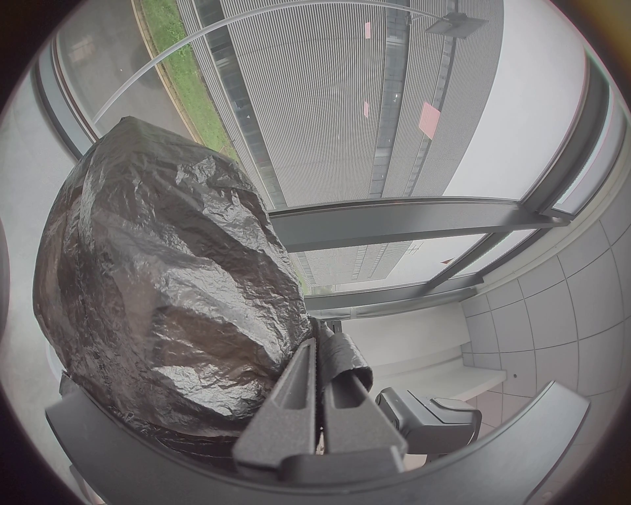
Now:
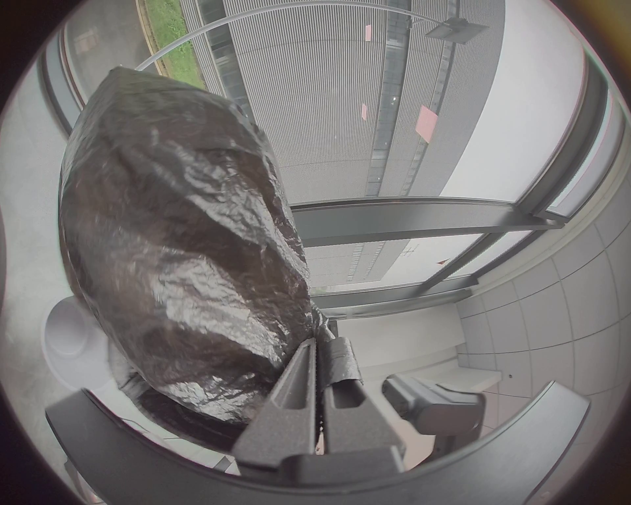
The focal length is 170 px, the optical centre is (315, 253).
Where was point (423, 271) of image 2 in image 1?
[427, 270]
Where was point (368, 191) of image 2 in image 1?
[372, 189]
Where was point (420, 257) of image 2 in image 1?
[424, 257]
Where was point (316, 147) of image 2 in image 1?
[316, 148]
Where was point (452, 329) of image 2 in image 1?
[457, 328]
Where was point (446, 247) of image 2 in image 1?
[451, 244]
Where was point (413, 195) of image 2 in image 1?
[416, 195]
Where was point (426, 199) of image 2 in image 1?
[429, 199]
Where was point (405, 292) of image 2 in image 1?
[409, 291]
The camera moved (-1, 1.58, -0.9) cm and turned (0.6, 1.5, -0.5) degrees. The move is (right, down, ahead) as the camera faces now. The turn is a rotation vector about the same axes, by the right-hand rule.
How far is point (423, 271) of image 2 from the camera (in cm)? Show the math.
In image 1: (427, 270)
Lens distortion: too large to triangulate
Estimated depth ≈ 143.2 cm
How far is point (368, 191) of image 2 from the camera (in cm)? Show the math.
In image 1: (372, 189)
Lens distortion: small
With the camera's turn undone = (372, 189) rotated by (-0.6, -1.5, 0.5) degrees = (367, 192)
Shift in x = 367 - 368 = -1 px, too small to triangulate
Estimated depth ≈ 64.9 cm
